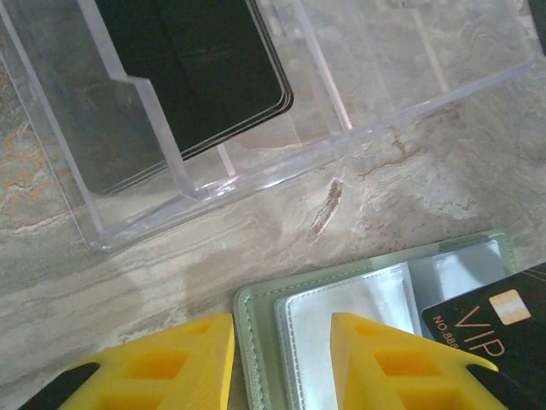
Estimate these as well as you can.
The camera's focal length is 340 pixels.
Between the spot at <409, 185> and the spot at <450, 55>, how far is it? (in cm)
8.9 cm

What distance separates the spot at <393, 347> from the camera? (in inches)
2.7 in

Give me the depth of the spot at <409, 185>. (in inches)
6.1 in

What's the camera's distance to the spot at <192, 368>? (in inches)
2.4 in

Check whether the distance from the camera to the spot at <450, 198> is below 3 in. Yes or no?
no

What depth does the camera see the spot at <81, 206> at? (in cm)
9.1 cm

